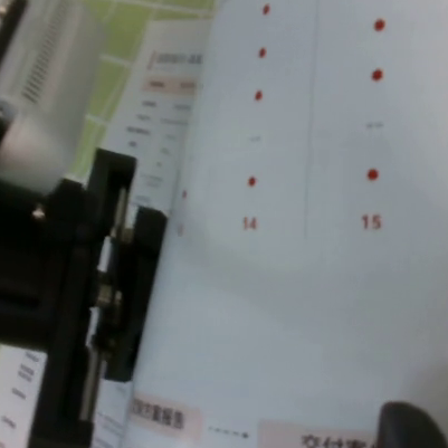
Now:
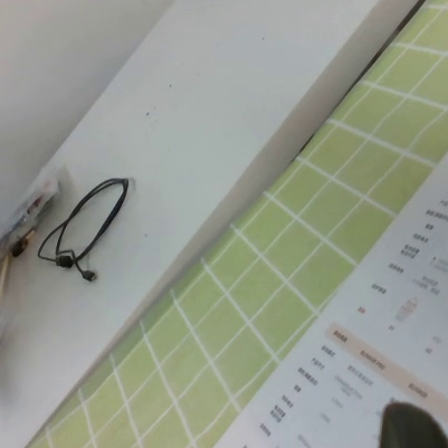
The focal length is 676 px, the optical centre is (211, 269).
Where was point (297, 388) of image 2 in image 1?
hidden
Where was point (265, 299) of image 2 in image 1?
hidden
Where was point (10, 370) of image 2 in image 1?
out of view
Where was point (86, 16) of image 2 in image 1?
out of view
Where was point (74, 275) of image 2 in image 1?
out of view
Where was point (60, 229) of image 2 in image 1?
out of view
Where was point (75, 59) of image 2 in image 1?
out of view
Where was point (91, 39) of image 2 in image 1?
out of view
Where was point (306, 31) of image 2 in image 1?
out of view
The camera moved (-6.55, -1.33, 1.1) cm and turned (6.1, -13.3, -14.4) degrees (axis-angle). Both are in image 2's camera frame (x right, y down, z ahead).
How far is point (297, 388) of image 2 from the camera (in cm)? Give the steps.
In image 1: hidden, so can't triangulate
Depth by eye ≈ 39.6 cm
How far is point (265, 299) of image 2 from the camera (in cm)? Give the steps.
In image 1: hidden, so can't triangulate
Depth by eye ≈ 47.7 cm
